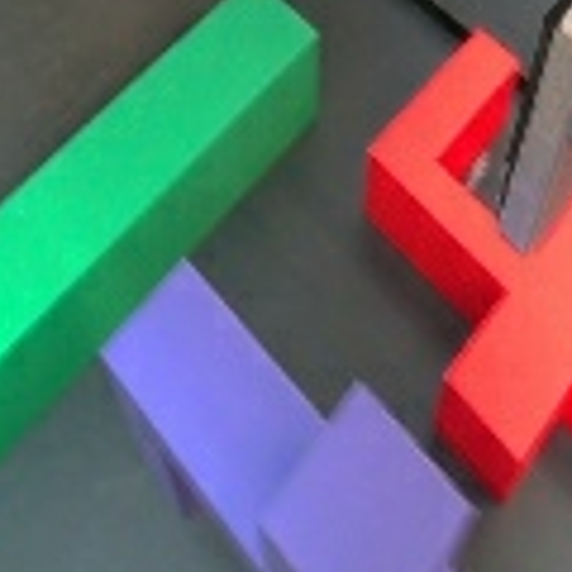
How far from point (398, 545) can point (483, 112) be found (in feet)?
0.564

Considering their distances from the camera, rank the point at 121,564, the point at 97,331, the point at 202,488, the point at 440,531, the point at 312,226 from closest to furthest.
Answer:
the point at 440,531, the point at 202,488, the point at 121,564, the point at 97,331, the point at 312,226

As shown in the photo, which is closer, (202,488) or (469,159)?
(202,488)

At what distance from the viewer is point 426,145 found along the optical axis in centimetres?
27.1

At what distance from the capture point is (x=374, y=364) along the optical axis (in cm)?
27.1

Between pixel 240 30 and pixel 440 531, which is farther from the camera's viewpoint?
pixel 240 30

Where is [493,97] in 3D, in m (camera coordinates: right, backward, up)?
(0.081, -0.283, 0.055)

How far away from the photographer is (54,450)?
26.2 cm

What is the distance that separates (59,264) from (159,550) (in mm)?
76

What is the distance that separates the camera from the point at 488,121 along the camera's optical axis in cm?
29.2

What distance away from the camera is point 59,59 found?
29.1 cm

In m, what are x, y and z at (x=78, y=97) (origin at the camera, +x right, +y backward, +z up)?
(-0.083, -0.296, 0.057)

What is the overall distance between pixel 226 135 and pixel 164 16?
7.0cm

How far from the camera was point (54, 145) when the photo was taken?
294 mm

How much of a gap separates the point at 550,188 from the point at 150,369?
109mm

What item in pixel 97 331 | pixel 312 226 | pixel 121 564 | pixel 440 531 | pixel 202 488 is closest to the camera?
pixel 440 531

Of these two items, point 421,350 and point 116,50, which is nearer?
point 421,350

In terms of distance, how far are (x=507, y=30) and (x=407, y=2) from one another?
5.0 centimetres

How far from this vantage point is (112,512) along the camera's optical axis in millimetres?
254

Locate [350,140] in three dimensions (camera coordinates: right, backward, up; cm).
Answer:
(2.7, -31.0, 4.6)

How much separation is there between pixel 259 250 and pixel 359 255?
0.039 meters

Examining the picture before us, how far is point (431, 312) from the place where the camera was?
279mm

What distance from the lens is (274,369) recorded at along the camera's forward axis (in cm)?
19.7
